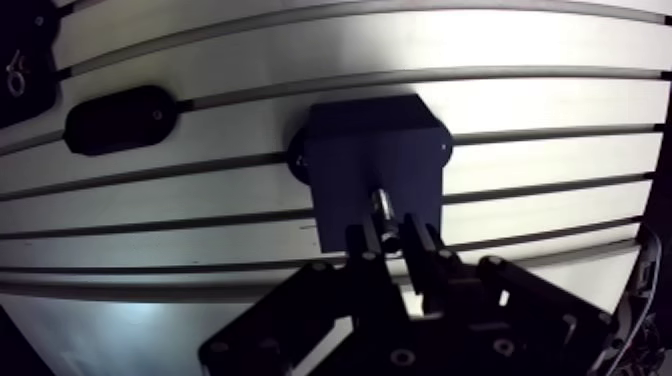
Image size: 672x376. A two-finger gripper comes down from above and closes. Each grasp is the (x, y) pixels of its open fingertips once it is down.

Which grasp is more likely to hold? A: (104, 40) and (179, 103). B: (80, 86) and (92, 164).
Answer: B

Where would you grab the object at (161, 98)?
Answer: [[69, 91], [141, 162]]

